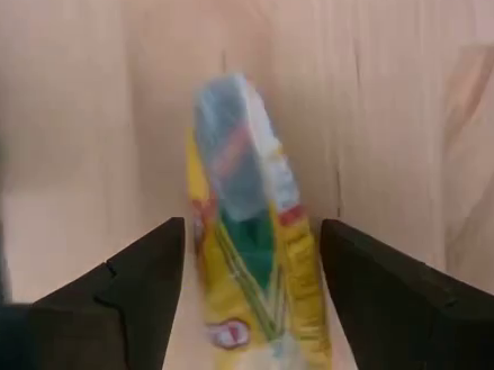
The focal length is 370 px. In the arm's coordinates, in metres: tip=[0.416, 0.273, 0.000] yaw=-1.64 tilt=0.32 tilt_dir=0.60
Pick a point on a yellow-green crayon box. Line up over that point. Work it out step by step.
Yellow-green crayon box: at (251, 251)
Going straight down, the gripper lands at: (261, 232)
Gap right in the picture ≈ -0.001 m
Gap up in the picture ≈ -0.001 m
Picture right, in the arm's axes = (cos(yaw), sin(yaw)) = (cos(-1.64), sin(-1.64)) = (-0.069, -0.998)
Picture up, in the arm's axes = (-sin(yaw), cos(yaw)) = (0.998, -0.069)
Move = gap right × picture right + gap up × picture up = -0.001 × (-0.069, -0.998) + (-0.001) × (0.998, -0.069) = (-0.001, 0.001) m
Goal = tip + move = (0.416, 0.273) + (-0.001, 0.001) = (0.415, 0.274) m
Length of the move = √((-0.001)² + 0.001²) = 0.001 m
Already lined up (within 0.02 m)? 0.001 < 0.02, so yes
